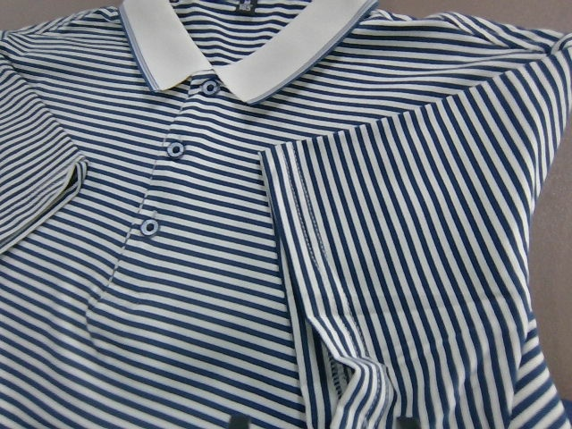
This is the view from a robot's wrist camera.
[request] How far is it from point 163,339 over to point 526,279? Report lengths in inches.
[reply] About 6.9in.
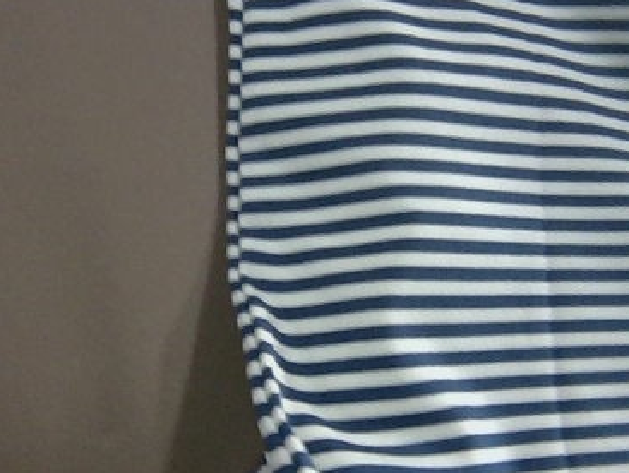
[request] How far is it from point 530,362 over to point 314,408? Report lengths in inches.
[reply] About 2.5in.
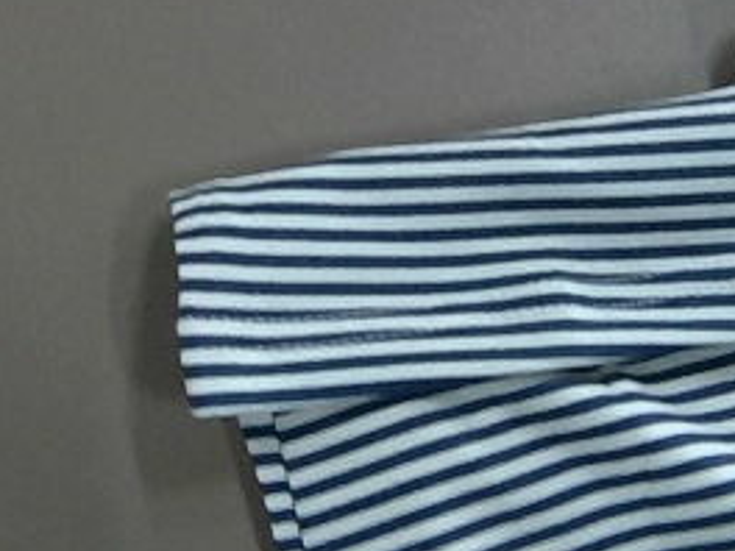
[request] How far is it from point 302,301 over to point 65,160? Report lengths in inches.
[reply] About 2.5in.
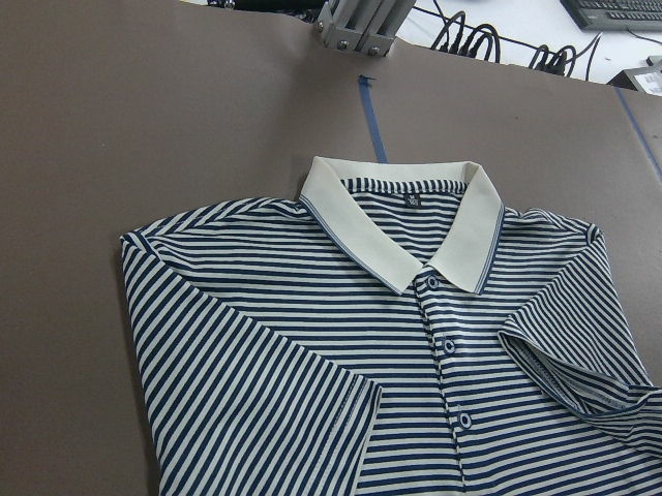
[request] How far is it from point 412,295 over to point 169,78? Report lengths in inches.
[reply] About 9.5in.
